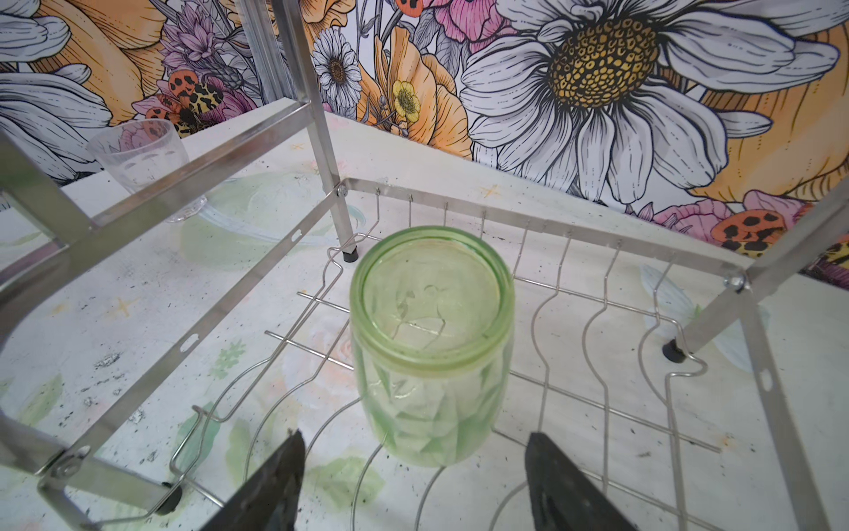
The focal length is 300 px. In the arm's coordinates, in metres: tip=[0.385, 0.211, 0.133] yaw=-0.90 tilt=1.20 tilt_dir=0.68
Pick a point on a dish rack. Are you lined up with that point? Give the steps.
Dish rack: at (86, 238)
Spot straight below the gripper: (421, 510)
Gap right in the image ≈ -0.134 m
Gap up in the image ≈ 0.072 m
Image right, in the arm's axes = (cos(yaw), sin(yaw)) = (cos(-0.90), sin(-0.90)) = (0.622, -0.783)
Image up, in the arm's axes = (-sin(yaw), cos(yaw)) = (0.783, 0.622)
Move = gap right × image right + gap up × image up = -0.134 × (0.622, -0.783) + 0.072 × (0.783, 0.622) = (-0.027, 0.150) m
Target = tip + move = (0.385, 0.211) + (-0.027, 0.150) = (0.358, 0.361) m
Length of the move = √((-0.027)² + 0.150²) = 0.152 m
Lined up (within 0.02 m)? 0.152 ≥ 0.02, so no
